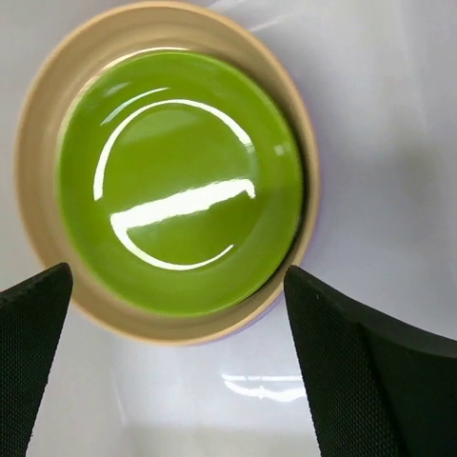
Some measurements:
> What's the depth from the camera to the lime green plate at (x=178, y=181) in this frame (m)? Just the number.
0.219
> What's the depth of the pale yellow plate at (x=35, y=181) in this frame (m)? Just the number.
0.253
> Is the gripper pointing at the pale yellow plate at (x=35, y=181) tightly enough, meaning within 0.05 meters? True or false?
false
